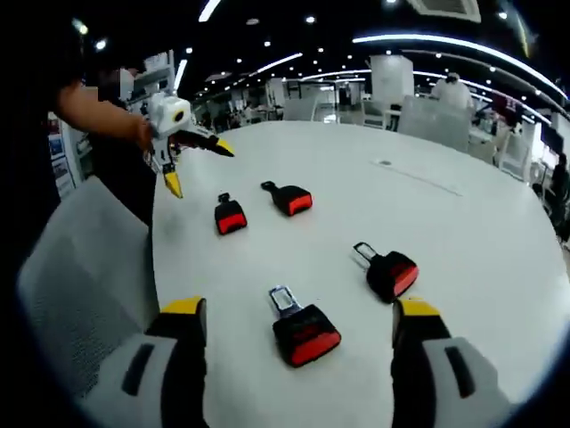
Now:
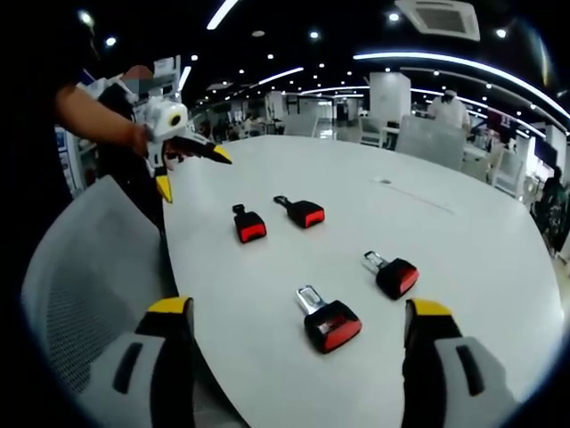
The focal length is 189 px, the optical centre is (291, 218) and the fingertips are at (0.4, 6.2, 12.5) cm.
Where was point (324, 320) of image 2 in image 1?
[296, 329]
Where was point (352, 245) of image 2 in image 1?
[342, 234]
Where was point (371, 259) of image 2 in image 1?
[362, 251]
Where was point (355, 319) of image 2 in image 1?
[333, 330]
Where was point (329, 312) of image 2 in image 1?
[302, 320]
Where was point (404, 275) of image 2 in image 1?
[401, 272]
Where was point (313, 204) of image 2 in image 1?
[299, 189]
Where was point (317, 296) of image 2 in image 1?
[290, 299]
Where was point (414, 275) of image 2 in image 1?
[412, 274]
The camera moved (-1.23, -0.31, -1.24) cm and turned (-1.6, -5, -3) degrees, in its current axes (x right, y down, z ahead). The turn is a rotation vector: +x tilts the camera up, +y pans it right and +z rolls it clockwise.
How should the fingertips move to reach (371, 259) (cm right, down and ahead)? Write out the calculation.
Same point in image 1: (362, 251)
Lens distortion: small
Without the rotation = (362, 251) rotated by (1.6, 5, 3) degrees = (379, 251)
Parallax in x = 379 - 371 = 8 px, too small to triangulate
Depth ≈ 25.7 cm
Right of the camera ≈ 11.9 cm
Down from the camera ≈ 6.0 cm
From the fingertips = (right, down, depth) - fingertips = (11.9, 6.0, 25.7) - (0.4, 6.2, 12.5) = (11.5, -0.2, 13.2) cm
Between the fingers? no
